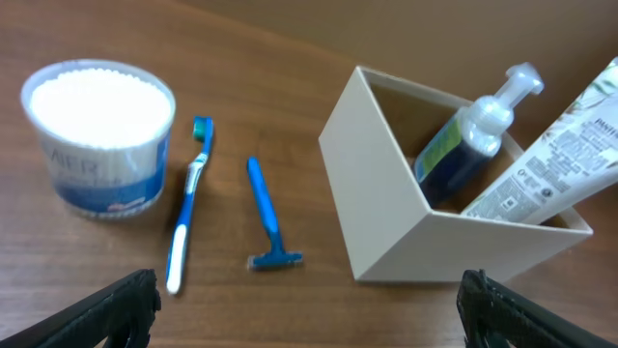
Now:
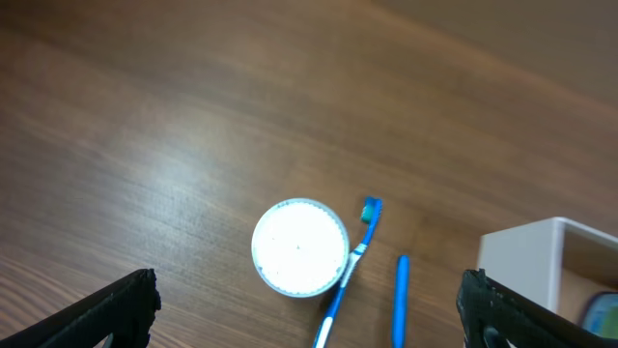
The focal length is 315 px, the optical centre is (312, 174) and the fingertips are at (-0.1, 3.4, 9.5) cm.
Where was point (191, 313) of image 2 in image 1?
out of view
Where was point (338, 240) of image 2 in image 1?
[167, 108]
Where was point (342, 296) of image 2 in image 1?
[192, 204]
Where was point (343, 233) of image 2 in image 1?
[171, 104]
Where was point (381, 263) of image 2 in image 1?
[230, 172]
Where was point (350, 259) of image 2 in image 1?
[191, 168]
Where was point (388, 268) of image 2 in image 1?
[239, 175]
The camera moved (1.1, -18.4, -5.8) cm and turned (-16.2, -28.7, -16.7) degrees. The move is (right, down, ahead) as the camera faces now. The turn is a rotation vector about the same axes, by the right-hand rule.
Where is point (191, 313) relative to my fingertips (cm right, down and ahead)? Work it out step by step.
Same point in image 1: out of view, so can't triangulate
Depth by eye: about 30.6 cm
Right of the camera = (x - centre x) * depth / focal length = (191 - 312) * 30.6 / 315 = -11.8 cm
Down from the camera = (y - centre y) * depth / focal length = (313 - 174) * 30.6 / 315 = 13.5 cm
Offset = (right, down, depth) - fingertips = (-11.8, 13.5, 30.6) - (-0.1, 3.4, 9.5) = (-11.7, 10.1, 21.1) cm
If I closed now, would that point be between the fingertips? no
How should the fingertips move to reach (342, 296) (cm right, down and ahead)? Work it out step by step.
Same point in image 1: (192, 204)
Lens distortion: small
Without the rotation = (192, 204) rotated by (16.2, 28.7, 16.7) degrees = (363, 102)
Disparity in y = 102 - 296 = -194 px
Pixels from centre = 102 - 174 = -72 px
Depth = (focal length * move down - pixels from centre * move ahead) / disparity = (315 * (-18.4) - (-72) * (-5.8)) / (-194) = (-5796 - 417.6) / (-194) = -6213.6 / (-194) = 32.0 cm
Right of the camera = (x - centre x) * depth / focal length = (342 - 312) * 32.0 / 315 = 3.0 cm
Down from the camera = (y - centre y) * depth / focal length = (296 - 174) * 32.0 / 315 = 12.4 cm
Offset = (right, down, depth) - fingertips = (3.0, 12.4, 32.0) - (-0.1, 3.4, 9.5) = (3.1, 9.0, 22.5) cm
If I closed now, would that point be between the fingertips? no
